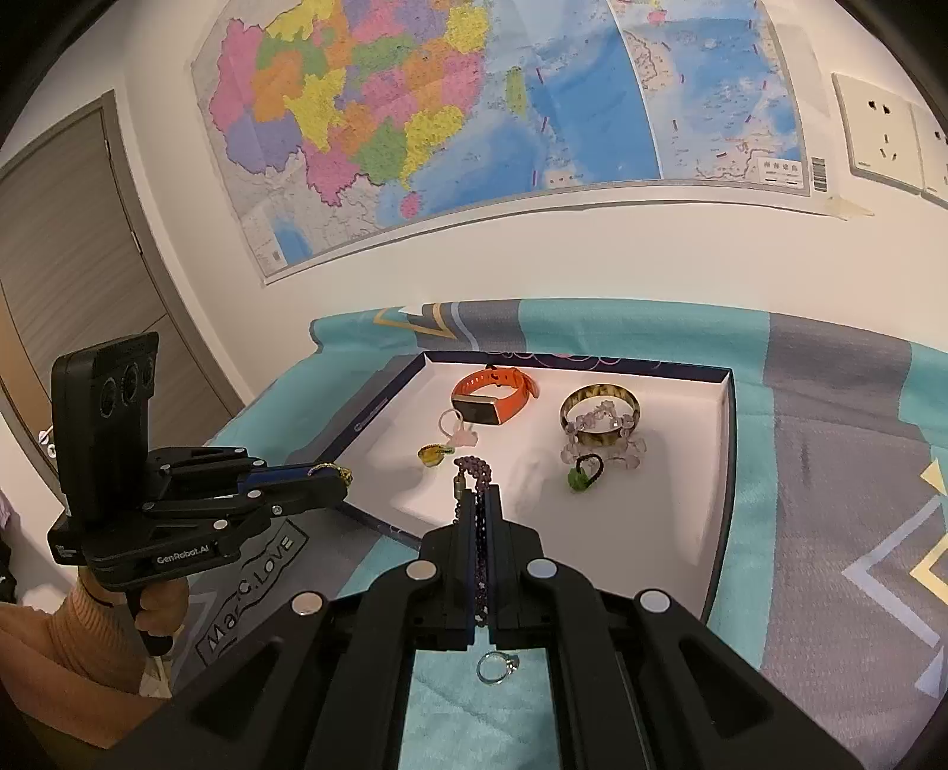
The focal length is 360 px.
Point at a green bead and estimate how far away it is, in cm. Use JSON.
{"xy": [577, 480], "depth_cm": 22.0}
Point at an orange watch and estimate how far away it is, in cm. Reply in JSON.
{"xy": [485, 410], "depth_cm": 29.1}
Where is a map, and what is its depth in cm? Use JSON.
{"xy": [354, 121], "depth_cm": 31.8}
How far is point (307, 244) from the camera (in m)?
0.518
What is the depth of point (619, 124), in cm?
21.1
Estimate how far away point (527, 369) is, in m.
0.321
